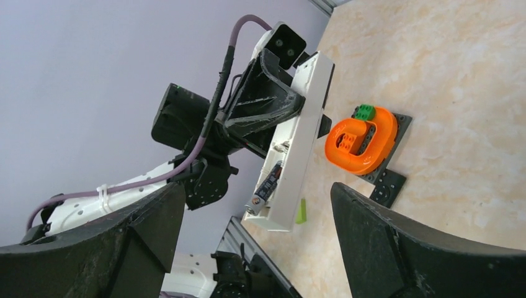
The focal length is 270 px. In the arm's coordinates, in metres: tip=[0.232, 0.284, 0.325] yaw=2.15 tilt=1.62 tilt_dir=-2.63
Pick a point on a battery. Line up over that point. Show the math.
Battery: pixel (254, 205)
Going straight down, the gripper lands at: (495, 292)
Offset right in the image ≈ -0.021 m
Offset up in the image ≈ 0.006 m
Image right, in the arm's axes = (cos(yaw), sin(yaw)) = (cos(2.15), sin(2.15)) = (-0.547, 0.837)
Image up, in the arm's axes = (-sin(yaw), cos(yaw)) = (-0.837, -0.547)
Move = offset right × image right + offset up × image up = -0.021 × (-0.547, 0.837) + 0.006 × (-0.837, -0.547) = (0.006, -0.021) m
Goal = tip + move = (0.232, 0.284) + (0.006, -0.021) = (0.238, 0.263) m
Distance to move = √(0.006² + (-0.021)²) = 0.022 m
Lined up to begin with (within 0.02 m)? 0.022 ≥ 0.02, so no
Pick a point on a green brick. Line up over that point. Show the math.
Green brick: pixel (366, 113)
Going straight down, the gripper lands at: (495, 292)
Offset right in the image ≈ -0.029 m
Offset up in the image ≈ 0.303 m
Image right, in the arm's axes = (cos(yaw), sin(yaw)) = (cos(2.15), sin(2.15)) = (-0.547, 0.837)
Image up, in the arm's axes = (-sin(yaw), cos(yaw)) = (-0.837, -0.547)
Move = offset right × image right + offset up × image up = -0.029 × (-0.547, 0.837) + 0.303 × (-0.837, -0.547) = (-0.238, -0.190) m
Goal = tip + move = (0.232, 0.284) + (-0.238, -0.190) = (-0.006, 0.094) m
Distance to move = √((-0.238)² + (-0.190)²) = 0.305 m
Lined up to begin with (within 0.02 m)? 0.305 ≥ 0.02, so no
